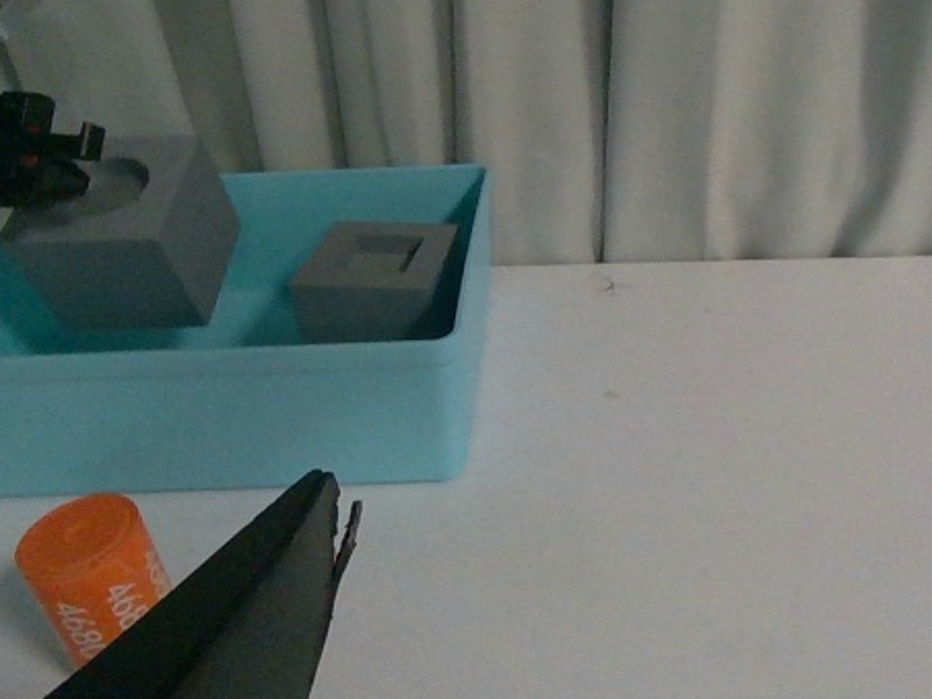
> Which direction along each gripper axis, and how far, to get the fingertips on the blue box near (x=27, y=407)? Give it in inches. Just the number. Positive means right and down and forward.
-11.7, 7.8, 10.4
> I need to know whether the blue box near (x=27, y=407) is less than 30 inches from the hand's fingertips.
yes
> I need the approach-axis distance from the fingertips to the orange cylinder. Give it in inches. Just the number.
6.0
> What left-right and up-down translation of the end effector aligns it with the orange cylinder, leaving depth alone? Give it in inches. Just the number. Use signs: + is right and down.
-8.0, 7.5
